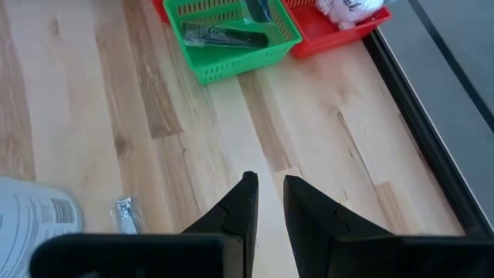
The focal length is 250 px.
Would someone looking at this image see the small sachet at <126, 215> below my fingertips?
Yes.
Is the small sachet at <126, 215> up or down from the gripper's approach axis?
Down.
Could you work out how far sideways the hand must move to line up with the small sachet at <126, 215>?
14.7 cm to the left.
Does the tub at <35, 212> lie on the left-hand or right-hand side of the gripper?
Left.
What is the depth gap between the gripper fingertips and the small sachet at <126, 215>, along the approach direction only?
13.7 cm.
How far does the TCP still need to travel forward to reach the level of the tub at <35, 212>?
7.0 cm.
